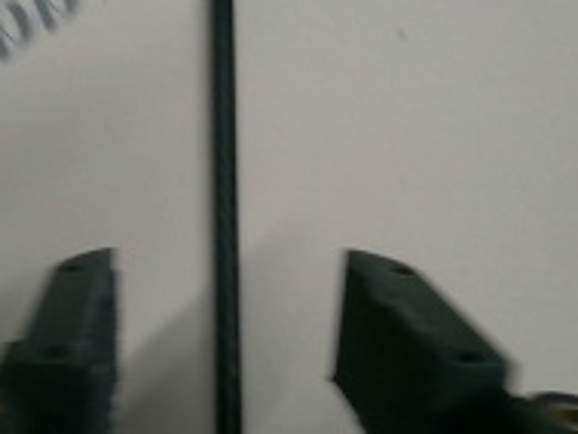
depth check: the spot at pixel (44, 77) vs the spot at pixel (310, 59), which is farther the spot at pixel (310, 59)
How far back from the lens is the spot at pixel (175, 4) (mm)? about 165mm
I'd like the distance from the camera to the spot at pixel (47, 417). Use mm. about 69mm
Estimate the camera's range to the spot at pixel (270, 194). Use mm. about 152mm
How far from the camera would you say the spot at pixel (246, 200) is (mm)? about 149mm
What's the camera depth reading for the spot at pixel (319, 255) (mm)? about 149mm
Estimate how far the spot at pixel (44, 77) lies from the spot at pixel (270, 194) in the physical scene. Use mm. about 57mm
